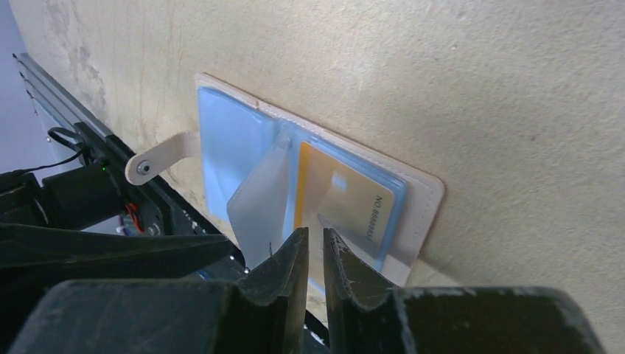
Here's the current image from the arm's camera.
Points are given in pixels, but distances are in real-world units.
Please determine how far apart pixel (592, 268) and pixel (603, 223) are.
Roughly 1.6 centimeters in a straight line.
Give the depth of the credit card at (347, 199) relative to the camera.
I'd say 15.0 centimeters.
What's the depth of pixel (592, 268) in this frame?
10.0 centimeters from the camera.
For this image, determine the depth of pixel (603, 223).
The depth is 9.4 centimeters.
What's the depth of pixel (399, 208) in this frame?
That's 13.6 centimeters.
please estimate depth for pixel (191, 99)
21.5 centimeters or so.
For this photo, is pixel (519, 268) or pixel (213, 23) closer to the camera?
Pixel (519, 268), I think.
